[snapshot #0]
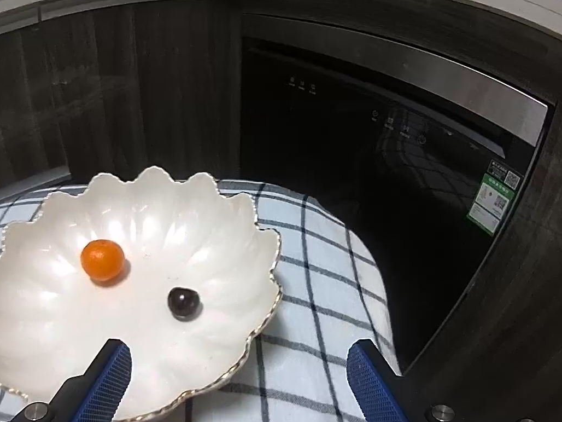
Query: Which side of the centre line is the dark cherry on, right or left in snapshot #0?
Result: left
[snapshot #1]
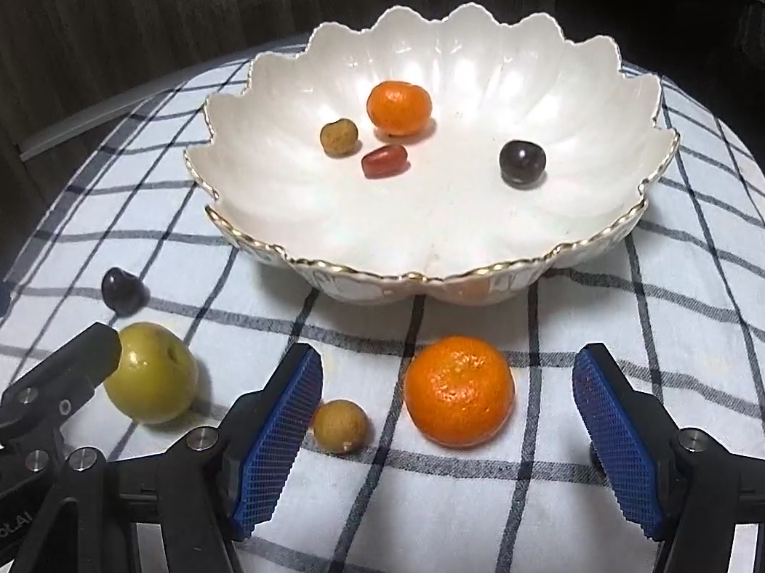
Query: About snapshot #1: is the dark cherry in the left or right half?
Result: right
